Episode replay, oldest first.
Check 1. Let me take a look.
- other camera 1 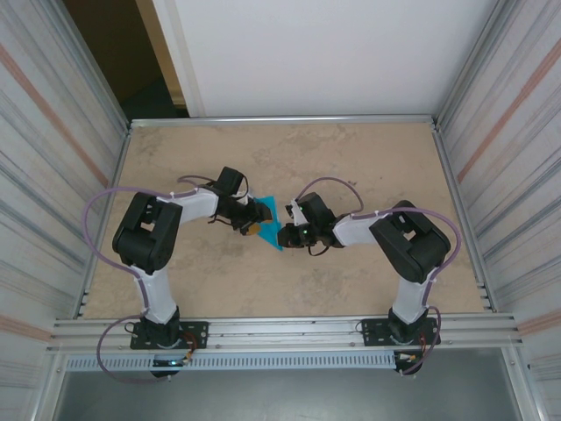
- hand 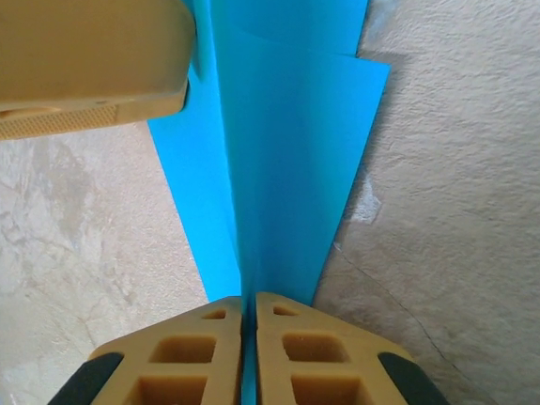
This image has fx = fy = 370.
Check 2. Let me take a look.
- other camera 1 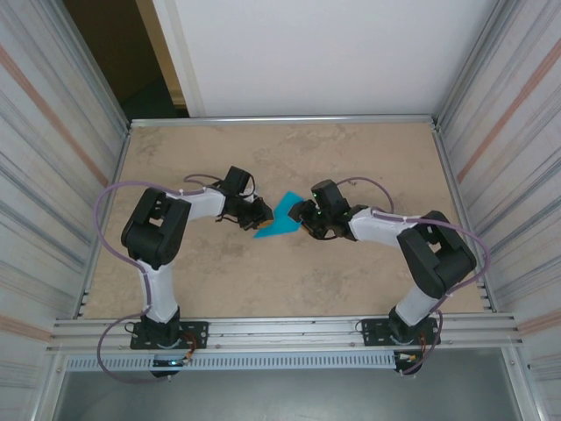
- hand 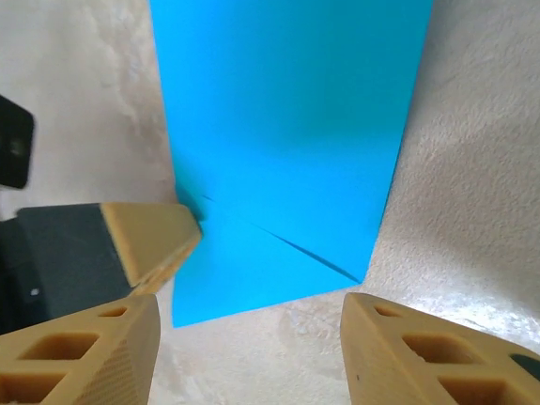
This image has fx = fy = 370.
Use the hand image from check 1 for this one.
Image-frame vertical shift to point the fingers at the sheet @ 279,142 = up
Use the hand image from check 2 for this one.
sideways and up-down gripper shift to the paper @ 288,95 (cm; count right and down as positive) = +1.2, -4.2
